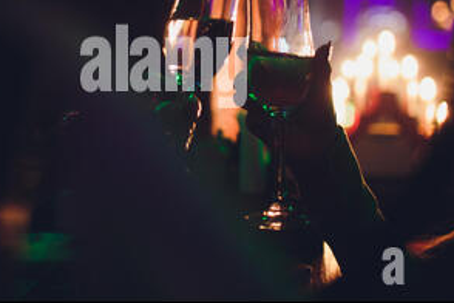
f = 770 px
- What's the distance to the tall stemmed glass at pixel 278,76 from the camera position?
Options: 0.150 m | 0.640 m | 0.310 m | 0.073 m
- 0.640 m
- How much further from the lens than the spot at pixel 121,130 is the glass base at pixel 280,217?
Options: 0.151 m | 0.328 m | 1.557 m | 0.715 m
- 0.151 m
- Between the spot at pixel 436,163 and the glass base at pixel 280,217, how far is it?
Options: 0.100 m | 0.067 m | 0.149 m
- 0.149 m
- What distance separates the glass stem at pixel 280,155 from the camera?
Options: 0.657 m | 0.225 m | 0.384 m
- 0.657 m
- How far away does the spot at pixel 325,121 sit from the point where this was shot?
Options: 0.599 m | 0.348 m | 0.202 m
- 0.599 m
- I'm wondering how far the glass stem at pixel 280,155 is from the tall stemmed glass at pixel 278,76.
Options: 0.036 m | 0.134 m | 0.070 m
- 0.070 m
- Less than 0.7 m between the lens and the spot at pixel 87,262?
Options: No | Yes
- Yes
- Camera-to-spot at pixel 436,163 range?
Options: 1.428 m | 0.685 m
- 0.685 m
